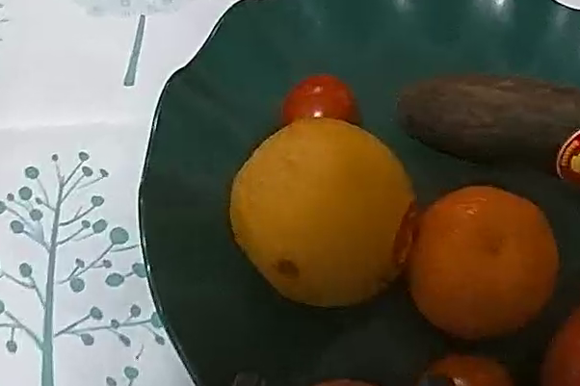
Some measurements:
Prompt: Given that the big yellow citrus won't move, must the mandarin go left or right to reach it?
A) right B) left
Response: B

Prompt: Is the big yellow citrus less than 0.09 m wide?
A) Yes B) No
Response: A

